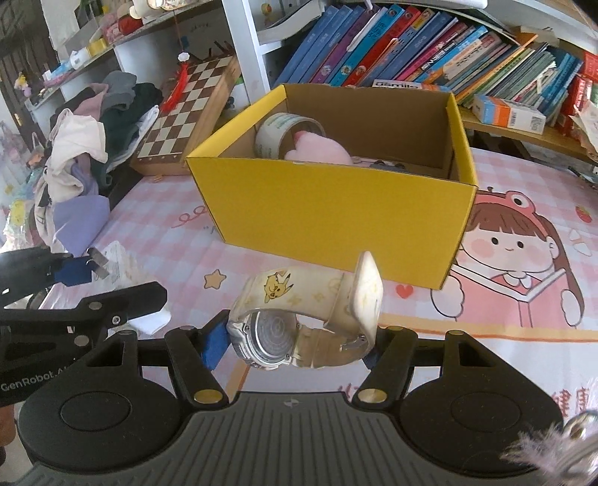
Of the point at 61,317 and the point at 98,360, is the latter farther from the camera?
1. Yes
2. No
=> 2.
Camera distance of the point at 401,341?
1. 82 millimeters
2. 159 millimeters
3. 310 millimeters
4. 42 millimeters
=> 1.
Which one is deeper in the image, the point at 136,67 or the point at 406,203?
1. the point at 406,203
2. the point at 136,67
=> 2.
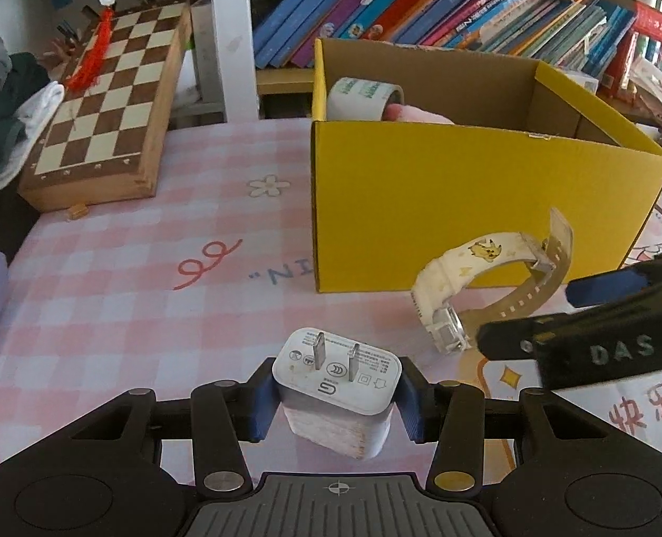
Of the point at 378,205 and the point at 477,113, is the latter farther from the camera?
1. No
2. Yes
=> 2.
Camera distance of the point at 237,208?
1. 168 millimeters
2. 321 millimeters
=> 2.
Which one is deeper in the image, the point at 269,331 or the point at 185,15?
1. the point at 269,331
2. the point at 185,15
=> 2.
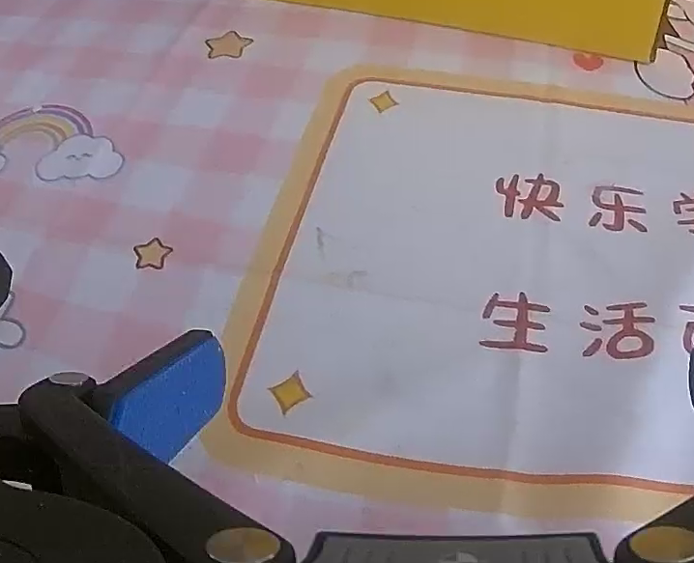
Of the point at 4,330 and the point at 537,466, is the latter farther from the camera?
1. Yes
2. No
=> 2.
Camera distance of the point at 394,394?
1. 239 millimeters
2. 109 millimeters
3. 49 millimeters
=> 1.
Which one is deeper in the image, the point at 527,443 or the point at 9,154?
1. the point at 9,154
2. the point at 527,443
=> 1.
